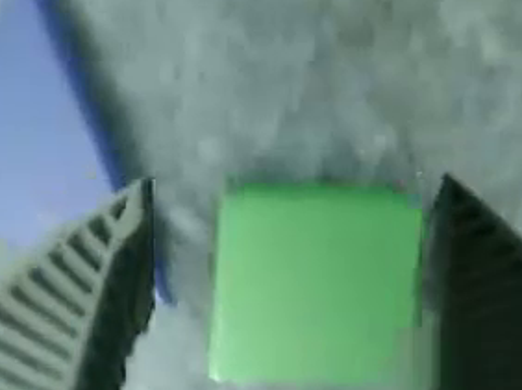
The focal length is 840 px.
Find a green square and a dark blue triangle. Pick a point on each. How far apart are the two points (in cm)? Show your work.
Green square: at (317, 281), depth ~ 13.8 cm
Dark blue triangle: at (32, 119), depth ~ 13.8 cm
Gap in the image plane ~ 5.4 cm
Depth gap = 13.8 - 13.8 = 0.0 cm
Straight-line distance = sqrt(gap in the image plane**2 + depth gap**2) = sqrt(5.4**2 + 0.0**2) = 5.4 cm
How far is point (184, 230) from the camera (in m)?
0.15
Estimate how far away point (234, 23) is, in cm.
14.0
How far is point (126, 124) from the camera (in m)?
0.14
